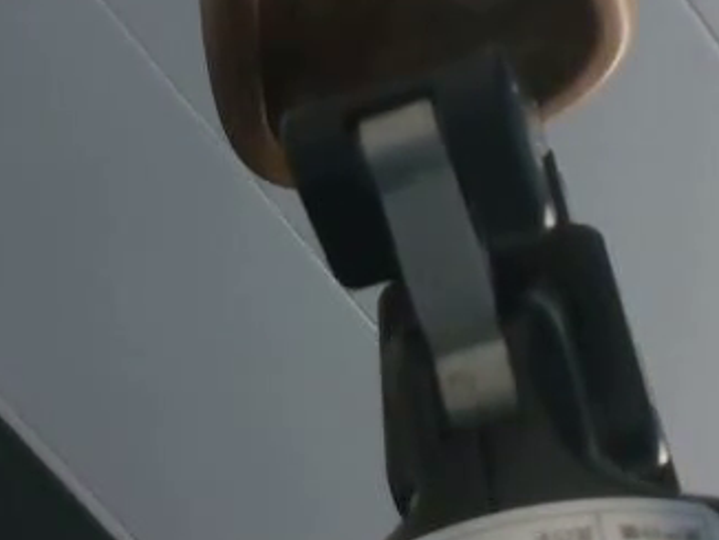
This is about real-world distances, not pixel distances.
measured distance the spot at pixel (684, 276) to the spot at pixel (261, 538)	460 millimetres.
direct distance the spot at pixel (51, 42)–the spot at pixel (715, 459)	702 millimetres.
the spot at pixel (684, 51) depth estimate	1131 millimetres.
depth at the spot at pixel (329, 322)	1130 millimetres.
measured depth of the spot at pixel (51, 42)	1141 millimetres.
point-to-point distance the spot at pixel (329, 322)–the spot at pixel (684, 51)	370 millimetres.
